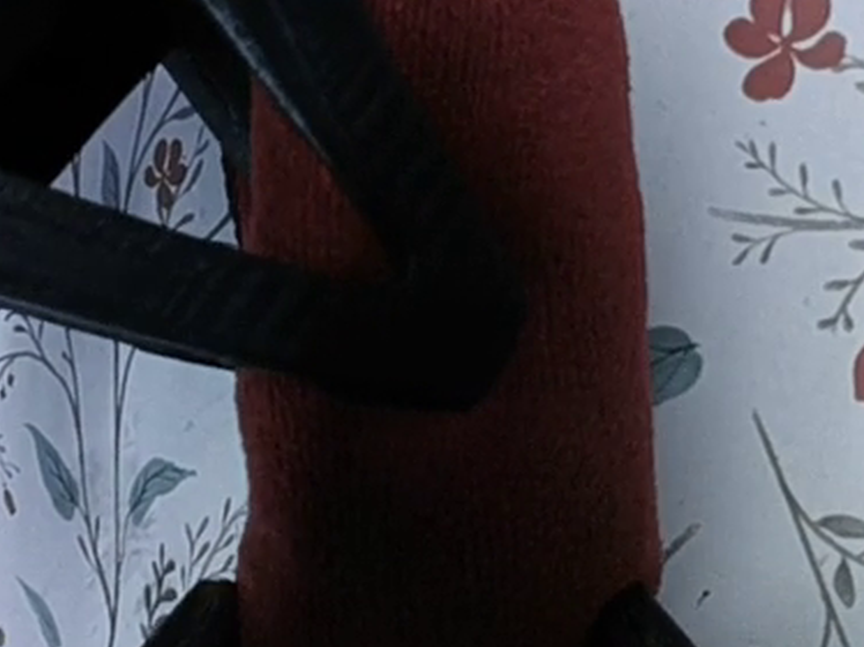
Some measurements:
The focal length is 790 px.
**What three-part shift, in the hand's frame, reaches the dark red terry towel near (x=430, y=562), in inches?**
0.0 inches right, 0.9 inches up and 0.4 inches back to get there.

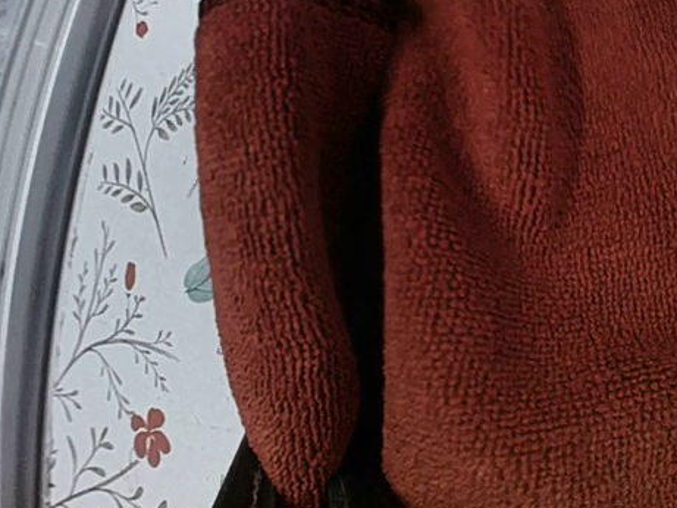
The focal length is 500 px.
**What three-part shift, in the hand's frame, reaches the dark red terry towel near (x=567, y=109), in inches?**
1.7 inches right, 2.6 inches up and 0.4 inches forward to get there.

